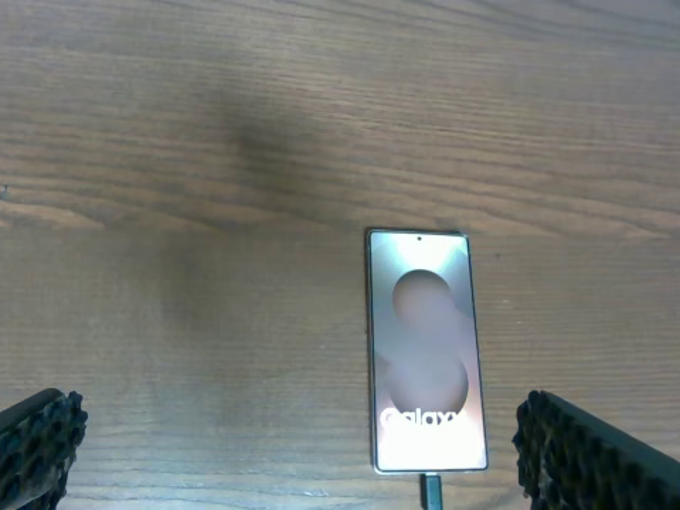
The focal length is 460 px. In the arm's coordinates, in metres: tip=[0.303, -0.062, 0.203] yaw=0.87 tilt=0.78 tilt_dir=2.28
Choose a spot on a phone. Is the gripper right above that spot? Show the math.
Phone: pixel (424, 342)
Spot straight below the gripper: (242, 408)
Offset right in the picture ≈ 0.122 m
Offset up in the picture ≈ 0.045 m
Picture right, in the arm's axes = (cos(yaw), sin(yaw)) = (cos(0.87), sin(0.87)) = (0.645, 0.764)
Picture up, in the arm's axes = (-sin(yaw), cos(yaw)) = (-0.764, 0.645)
Move = offset right × picture right + offset up × picture up = 0.122 × (0.645, 0.764) + 0.045 × (-0.764, 0.645) = (0.044, 0.122) m
Goal = tip + move = (0.303, -0.062) + (0.044, 0.122) = (0.347, 0.060) m
Distance to move = √(0.044² + 0.122²) = 0.130 m
Lined up (within 0.02 m)? 0.130 ≥ 0.02, so no
